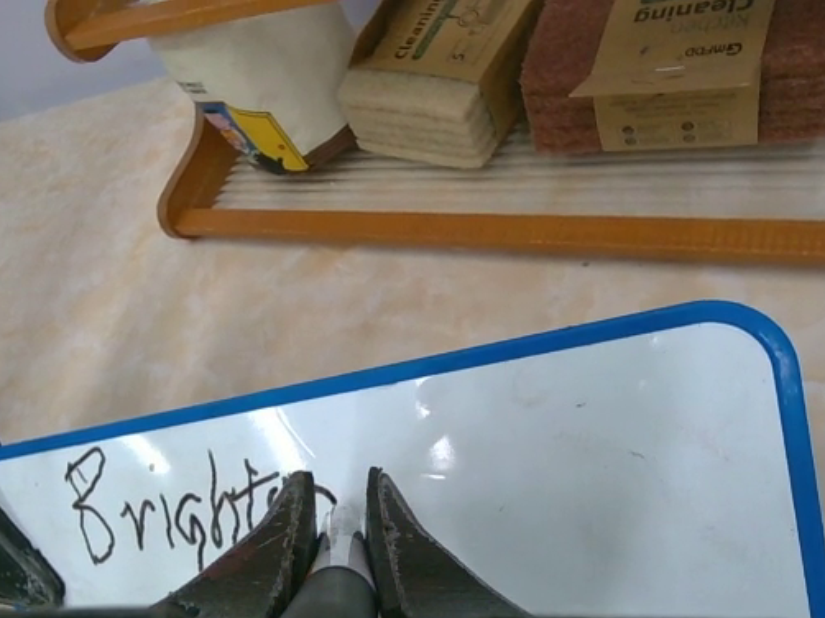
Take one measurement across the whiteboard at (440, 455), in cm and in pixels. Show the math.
Real size ≈ 26.5 cm
Opposite edges: (31, 441), (813, 468)
Size in pixels = sqrt((813 - 31)^2 + (468 - 441)^2) = 782 px
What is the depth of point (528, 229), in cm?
35.8
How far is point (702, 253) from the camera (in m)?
0.314
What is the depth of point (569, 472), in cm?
18.5
